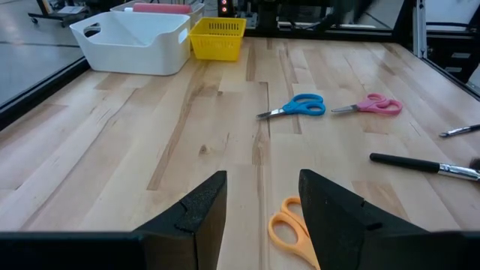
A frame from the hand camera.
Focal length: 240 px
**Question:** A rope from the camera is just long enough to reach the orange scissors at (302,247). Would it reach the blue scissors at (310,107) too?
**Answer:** no

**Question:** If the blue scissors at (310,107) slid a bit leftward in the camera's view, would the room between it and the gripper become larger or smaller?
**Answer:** smaller

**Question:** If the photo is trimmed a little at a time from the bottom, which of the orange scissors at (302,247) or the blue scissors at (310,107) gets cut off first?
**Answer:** the orange scissors

